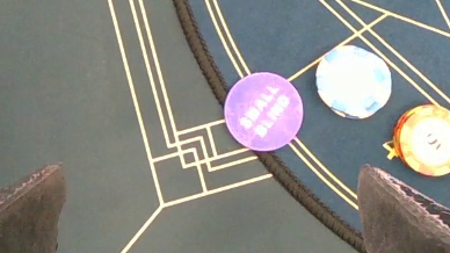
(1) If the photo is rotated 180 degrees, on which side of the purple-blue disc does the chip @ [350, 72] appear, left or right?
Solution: left
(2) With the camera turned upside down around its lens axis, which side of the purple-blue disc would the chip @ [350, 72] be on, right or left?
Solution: left
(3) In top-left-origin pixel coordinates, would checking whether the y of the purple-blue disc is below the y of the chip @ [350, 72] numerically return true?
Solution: no
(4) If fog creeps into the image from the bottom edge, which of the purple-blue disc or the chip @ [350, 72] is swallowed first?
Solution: the purple-blue disc
